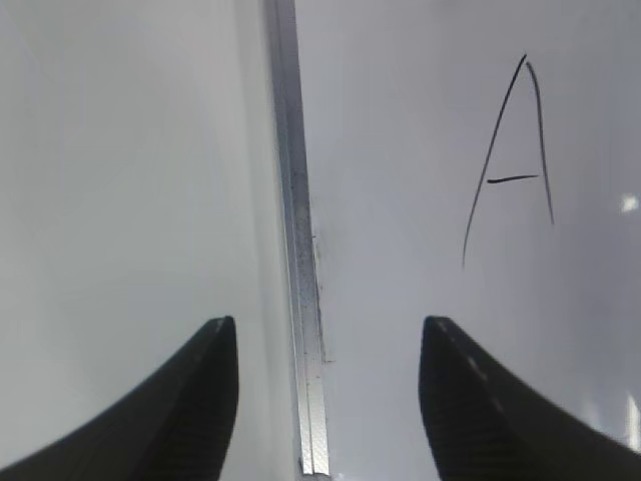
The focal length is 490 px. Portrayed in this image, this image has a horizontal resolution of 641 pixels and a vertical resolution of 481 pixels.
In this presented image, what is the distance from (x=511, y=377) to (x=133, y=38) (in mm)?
254

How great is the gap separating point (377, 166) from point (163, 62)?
132mm

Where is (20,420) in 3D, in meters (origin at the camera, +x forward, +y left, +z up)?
(0.277, 0.167, -0.109)

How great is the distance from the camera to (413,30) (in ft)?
0.933

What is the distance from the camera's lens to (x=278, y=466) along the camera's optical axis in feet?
0.997

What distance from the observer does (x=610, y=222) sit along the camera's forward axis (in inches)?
12.62

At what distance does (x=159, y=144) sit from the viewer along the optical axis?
0.273 meters

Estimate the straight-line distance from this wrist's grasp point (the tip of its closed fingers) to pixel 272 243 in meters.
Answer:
0.173

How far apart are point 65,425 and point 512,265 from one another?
0.921 ft

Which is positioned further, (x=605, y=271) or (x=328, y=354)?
(x=605, y=271)

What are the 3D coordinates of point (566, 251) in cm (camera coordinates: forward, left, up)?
(31.7, -15.7, -1.7)

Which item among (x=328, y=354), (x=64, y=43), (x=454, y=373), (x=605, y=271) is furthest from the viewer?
(x=605, y=271)

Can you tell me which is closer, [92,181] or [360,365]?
[92,181]

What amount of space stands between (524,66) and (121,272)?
26.4 centimetres

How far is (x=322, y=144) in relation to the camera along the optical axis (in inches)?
11.15

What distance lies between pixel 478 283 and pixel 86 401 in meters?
0.241

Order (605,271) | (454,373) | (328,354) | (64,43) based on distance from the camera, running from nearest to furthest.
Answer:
(454,373) < (64,43) < (328,354) < (605,271)

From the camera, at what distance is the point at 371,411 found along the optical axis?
30.6cm

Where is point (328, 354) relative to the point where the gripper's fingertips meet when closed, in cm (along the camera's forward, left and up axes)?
(17.8, -0.2, -4.3)

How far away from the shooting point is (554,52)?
0.987 ft

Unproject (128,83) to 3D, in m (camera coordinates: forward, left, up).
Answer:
(0.267, 0.103, 0.075)

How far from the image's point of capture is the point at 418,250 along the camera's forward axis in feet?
0.985

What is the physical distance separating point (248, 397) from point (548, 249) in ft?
0.682

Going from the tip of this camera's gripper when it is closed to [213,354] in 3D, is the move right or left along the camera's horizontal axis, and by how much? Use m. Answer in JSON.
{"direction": "left", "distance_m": 0.023}

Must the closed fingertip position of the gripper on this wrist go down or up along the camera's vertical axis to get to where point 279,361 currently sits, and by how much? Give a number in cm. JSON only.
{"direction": "down", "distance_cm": 4.7}

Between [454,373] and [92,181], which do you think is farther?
[92,181]

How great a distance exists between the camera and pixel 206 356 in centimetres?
9.5
